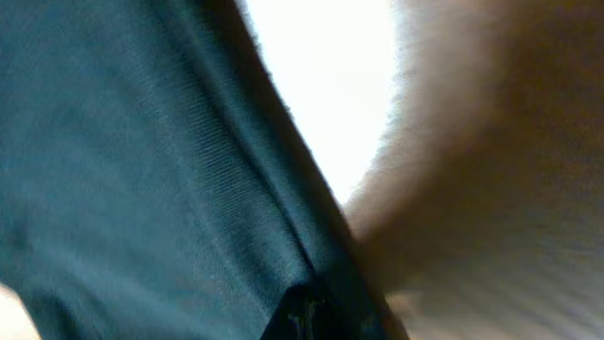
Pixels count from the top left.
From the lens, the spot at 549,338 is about 8 cm away.
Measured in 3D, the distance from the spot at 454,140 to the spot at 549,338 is 5 cm.
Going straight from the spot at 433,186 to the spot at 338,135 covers 2 cm.
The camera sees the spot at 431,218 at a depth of 7 cm.
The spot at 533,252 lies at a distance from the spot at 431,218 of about 2 cm.
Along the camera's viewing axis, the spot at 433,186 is 7 cm out.
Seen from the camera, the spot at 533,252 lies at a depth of 7 cm.
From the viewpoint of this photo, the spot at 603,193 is 6 cm away.
